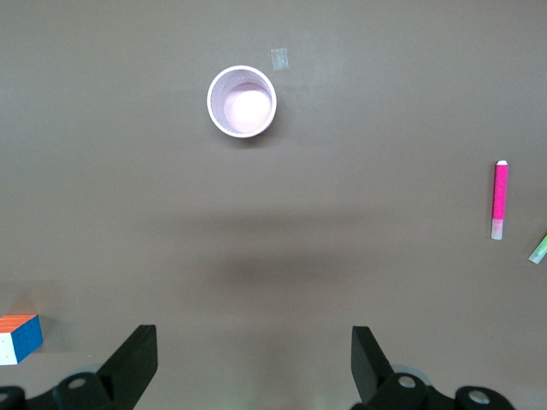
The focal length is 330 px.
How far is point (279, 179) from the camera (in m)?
0.544
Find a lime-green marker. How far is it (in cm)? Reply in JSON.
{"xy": [534, 260], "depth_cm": 56.8}
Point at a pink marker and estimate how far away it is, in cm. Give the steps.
Pixel: (502, 168)
Endpoints: (497, 239), (502, 161)
Span in pixels = sqrt((502 - 497)**2 + (239 - 161)**2) = 78 px
Actual span ~ 13.3 cm
Depth = focal length * actual span / span in pixels = 330 * 13.3 / 78 = 56.3 cm
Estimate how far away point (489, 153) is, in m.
0.531
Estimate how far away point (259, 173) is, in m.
0.542
